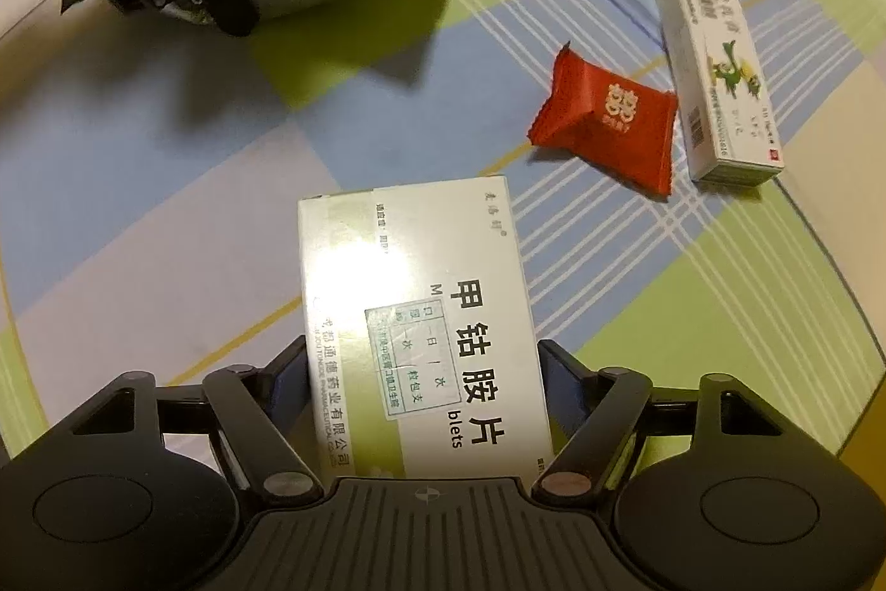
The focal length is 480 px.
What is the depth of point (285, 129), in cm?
18.6
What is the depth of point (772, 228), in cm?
17.6
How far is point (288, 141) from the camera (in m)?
0.184
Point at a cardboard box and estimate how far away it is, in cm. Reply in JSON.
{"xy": [422, 345], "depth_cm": 11.8}
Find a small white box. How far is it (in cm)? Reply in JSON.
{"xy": [729, 125], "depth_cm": 16.4}
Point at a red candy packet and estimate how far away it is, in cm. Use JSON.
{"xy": [616, 122], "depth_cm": 16.7}
